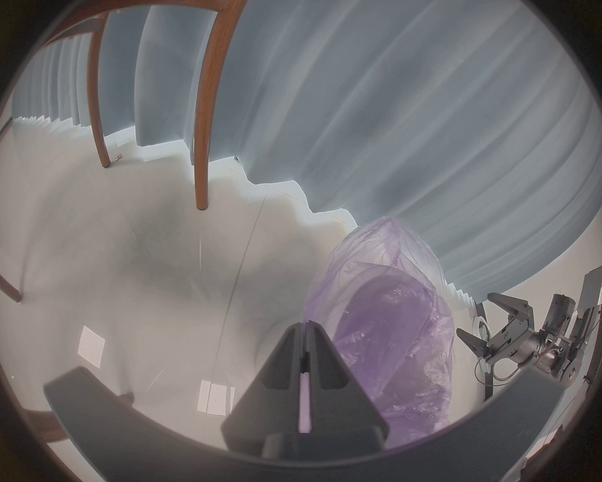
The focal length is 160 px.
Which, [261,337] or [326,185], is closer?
[261,337]

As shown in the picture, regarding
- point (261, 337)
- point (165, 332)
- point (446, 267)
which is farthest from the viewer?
point (446, 267)

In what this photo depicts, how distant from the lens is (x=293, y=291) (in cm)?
37.3

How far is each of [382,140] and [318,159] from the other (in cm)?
16.6

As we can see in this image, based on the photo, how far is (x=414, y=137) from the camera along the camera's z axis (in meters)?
0.333

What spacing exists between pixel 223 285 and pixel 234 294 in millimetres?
30

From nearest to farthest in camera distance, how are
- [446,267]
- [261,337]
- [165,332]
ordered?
1. [165,332]
2. [261,337]
3. [446,267]

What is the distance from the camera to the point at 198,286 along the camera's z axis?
10.74 inches

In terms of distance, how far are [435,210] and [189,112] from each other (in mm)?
819

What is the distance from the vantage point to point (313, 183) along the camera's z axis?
0.423 metres

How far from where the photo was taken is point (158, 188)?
0.314 m

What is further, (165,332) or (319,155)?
(319,155)

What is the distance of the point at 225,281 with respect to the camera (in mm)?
305

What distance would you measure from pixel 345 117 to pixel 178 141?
0.515 meters

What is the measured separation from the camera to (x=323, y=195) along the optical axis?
0.419 metres

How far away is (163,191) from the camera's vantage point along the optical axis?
0.318 meters

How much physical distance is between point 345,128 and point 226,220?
1.163 feet

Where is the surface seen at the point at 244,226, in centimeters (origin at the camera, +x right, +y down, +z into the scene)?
(-14.2, -3.9, 39.3)

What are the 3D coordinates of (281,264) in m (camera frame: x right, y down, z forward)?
(-0.049, 0.055, 0.393)

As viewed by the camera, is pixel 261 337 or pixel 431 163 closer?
pixel 261 337

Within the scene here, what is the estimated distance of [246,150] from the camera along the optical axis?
0.341 metres

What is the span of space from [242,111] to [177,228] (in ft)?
0.999

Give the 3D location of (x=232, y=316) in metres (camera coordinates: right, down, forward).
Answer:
(-0.131, 0.140, 0.278)
